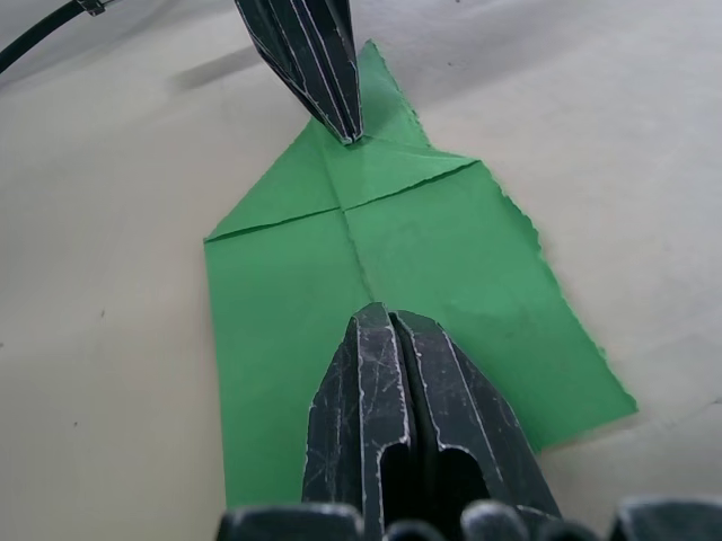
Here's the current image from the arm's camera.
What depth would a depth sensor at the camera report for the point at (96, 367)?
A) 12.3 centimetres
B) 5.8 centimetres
A)
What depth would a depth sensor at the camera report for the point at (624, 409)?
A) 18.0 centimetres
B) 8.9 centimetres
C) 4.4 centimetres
B)
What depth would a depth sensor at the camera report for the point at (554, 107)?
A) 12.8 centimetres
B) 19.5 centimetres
A)
